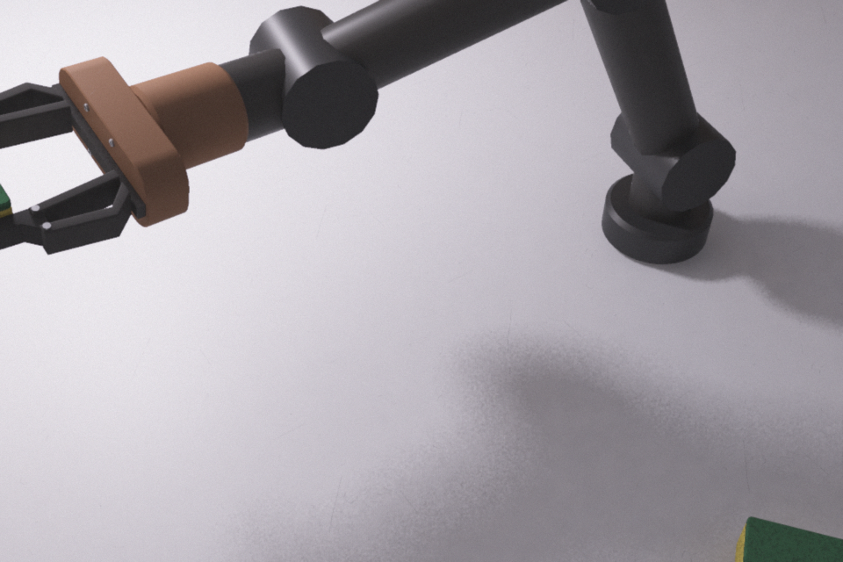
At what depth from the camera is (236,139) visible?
657 millimetres

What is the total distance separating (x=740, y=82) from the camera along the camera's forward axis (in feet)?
3.49

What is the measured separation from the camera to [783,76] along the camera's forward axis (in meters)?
1.07

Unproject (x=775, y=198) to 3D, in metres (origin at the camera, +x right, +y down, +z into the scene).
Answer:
(0.334, -0.077, 0.928)

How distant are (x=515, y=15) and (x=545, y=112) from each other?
1.213ft

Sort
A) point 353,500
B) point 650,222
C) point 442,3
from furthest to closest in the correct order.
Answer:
point 650,222
point 353,500
point 442,3

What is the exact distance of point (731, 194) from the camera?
3.059ft

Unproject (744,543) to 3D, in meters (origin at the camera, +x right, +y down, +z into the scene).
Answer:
(0.211, 0.172, 0.644)

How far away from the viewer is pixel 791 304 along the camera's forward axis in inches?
32.77

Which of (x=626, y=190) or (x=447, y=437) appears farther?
(x=626, y=190)

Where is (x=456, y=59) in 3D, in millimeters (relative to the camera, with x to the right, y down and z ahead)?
(39, -246, 1094)

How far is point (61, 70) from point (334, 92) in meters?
0.18

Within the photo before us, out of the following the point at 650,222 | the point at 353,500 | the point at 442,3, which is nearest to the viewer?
the point at 442,3

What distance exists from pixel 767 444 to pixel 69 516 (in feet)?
1.66

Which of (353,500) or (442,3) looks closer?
(442,3)

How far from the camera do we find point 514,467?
719 millimetres

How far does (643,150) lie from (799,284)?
187 millimetres

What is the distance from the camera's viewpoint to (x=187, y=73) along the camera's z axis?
645 mm

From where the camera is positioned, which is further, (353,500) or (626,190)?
(626,190)

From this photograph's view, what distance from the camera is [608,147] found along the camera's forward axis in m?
0.98

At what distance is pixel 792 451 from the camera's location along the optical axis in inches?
28.66

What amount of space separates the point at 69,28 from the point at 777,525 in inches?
36.52

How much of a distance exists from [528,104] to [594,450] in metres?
0.44
